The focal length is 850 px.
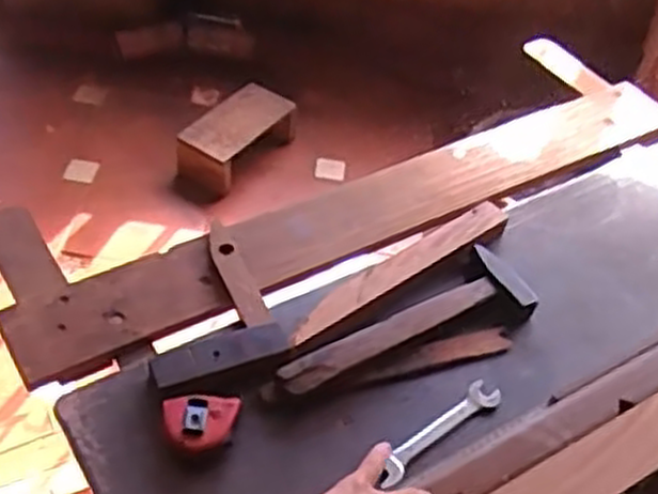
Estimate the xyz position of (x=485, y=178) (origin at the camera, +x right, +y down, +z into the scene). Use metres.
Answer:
(0.189, -0.083, 1.026)

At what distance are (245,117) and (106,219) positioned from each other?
400 millimetres

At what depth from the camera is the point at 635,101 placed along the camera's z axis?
117.2cm

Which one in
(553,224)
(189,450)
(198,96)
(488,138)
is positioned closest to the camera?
(189,450)

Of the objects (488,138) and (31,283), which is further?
(488,138)

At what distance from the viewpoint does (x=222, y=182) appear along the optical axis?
199.7 centimetres

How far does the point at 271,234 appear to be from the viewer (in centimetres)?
91.1

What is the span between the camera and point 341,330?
819 mm

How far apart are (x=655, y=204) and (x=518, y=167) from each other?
0.17 metres

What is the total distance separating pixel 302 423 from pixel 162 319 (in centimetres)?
17.8

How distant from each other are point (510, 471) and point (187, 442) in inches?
10.71

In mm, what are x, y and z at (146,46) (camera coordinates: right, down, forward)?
(-477, -524, 2211)

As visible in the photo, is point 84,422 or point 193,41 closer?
point 84,422

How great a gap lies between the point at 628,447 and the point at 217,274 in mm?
425

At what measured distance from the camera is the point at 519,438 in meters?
0.73

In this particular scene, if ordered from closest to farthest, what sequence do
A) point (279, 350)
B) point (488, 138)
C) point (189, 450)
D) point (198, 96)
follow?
point (189, 450), point (279, 350), point (488, 138), point (198, 96)

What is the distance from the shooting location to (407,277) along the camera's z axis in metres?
0.87

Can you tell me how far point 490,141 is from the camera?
1.07 meters

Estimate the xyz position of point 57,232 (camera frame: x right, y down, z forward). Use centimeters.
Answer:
(-60.3, -3.2, 186.9)

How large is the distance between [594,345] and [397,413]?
228 mm

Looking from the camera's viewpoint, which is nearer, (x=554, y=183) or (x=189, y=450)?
(x=189, y=450)

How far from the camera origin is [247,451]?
744mm

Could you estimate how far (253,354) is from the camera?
78.6 cm
